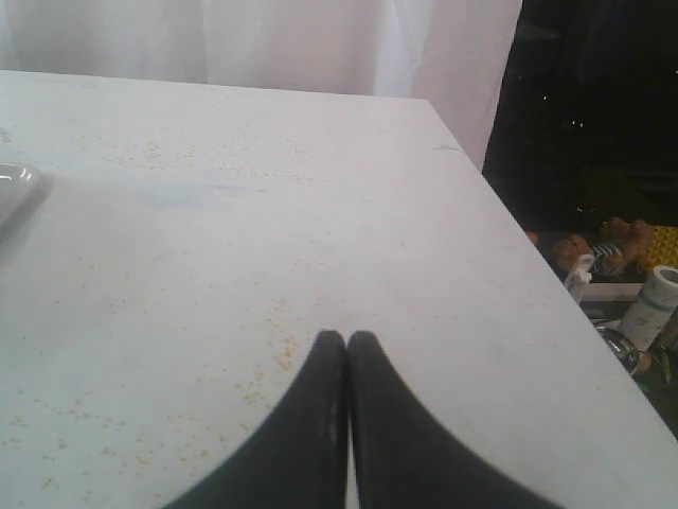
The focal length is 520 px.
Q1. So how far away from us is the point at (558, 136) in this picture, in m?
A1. 2.23 meters

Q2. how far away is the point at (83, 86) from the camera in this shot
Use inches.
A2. 25 inches

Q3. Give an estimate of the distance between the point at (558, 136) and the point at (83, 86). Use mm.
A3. 2035 millimeters

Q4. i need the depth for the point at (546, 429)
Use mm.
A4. 305 millimeters

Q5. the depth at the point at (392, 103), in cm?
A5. 72 centimeters

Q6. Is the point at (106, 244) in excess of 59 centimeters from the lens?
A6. no

